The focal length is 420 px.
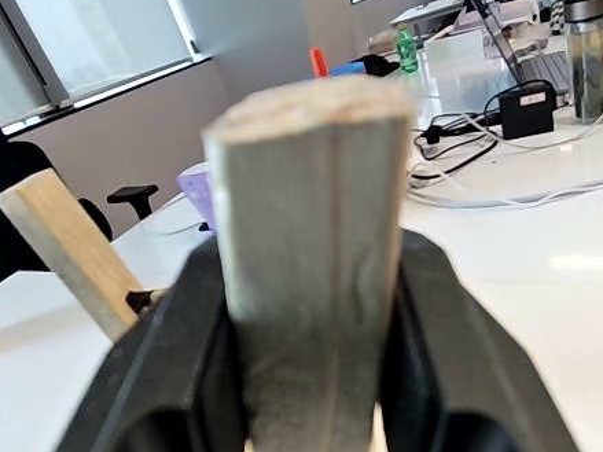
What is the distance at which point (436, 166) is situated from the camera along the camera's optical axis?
656 mm

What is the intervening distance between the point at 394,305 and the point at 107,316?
25.3 cm

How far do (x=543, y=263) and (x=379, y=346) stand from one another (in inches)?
15.91

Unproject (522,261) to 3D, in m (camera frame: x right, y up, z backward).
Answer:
(0.219, -0.035, -0.415)

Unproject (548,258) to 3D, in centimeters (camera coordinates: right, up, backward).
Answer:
(24.1, -3.2, -40.7)

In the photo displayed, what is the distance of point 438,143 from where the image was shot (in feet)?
2.398

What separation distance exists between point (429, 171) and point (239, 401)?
629 millimetres

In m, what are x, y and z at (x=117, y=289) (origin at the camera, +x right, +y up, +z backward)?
(-0.121, -0.041, -0.275)

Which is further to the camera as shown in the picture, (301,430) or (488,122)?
(488,122)

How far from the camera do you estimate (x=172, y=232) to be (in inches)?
31.40

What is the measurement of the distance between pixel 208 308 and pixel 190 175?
62.6cm

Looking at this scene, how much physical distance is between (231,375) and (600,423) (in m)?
0.297

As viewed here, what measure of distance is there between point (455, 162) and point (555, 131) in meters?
0.156

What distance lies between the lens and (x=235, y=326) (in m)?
0.065

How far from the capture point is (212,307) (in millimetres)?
62

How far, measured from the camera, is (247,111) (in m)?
0.061

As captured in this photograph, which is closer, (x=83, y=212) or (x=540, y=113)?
(x=83, y=212)

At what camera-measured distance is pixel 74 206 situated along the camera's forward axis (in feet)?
0.861

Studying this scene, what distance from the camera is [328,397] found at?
2.81 inches

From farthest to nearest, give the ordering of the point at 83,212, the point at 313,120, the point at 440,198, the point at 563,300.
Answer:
1. the point at 440,198
2. the point at 563,300
3. the point at 83,212
4. the point at 313,120

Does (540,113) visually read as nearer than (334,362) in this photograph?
No

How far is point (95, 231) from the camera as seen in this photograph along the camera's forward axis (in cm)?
27.2

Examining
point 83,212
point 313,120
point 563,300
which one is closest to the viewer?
point 313,120
